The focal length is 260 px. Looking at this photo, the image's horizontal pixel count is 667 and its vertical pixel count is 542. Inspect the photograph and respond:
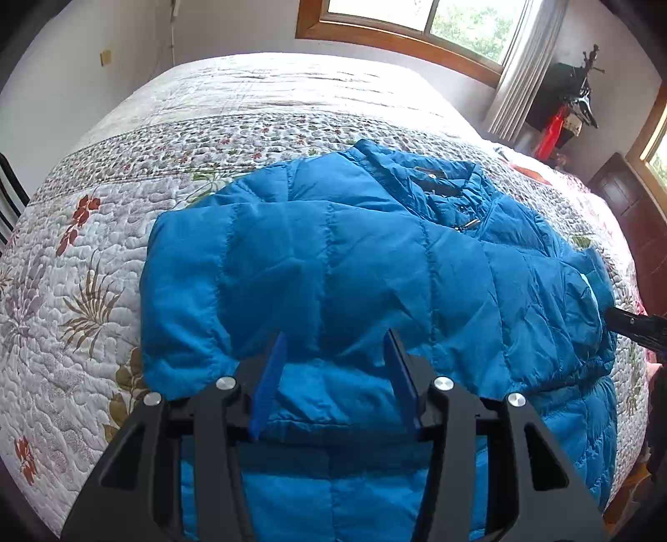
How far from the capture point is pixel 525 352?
0.477 ft

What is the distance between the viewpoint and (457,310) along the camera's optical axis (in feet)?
0.487

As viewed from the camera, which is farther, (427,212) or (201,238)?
(427,212)

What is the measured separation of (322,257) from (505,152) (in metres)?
1.577

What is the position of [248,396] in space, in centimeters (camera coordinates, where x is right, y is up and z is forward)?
(-2.7, -3.8, 7.0)

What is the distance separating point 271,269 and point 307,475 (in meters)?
0.123

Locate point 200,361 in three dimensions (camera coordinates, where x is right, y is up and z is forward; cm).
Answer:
(-7.2, -4.7, 11.8)

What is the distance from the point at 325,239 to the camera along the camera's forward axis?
0.155 meters

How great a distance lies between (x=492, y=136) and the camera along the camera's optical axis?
1.485 metres

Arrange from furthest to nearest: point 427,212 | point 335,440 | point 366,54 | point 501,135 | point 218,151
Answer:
point 501,135 > point 366,54 > point 218,151 > point 427,212 > point 335,440

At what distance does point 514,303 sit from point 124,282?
0.330 m

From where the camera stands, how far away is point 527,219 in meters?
0.263

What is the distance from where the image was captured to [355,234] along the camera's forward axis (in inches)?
6.24

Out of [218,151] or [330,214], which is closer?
[330,214]

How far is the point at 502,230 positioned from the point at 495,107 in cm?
186.2

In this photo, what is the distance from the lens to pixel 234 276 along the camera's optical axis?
142mm

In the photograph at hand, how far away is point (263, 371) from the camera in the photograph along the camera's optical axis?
0.083 metres
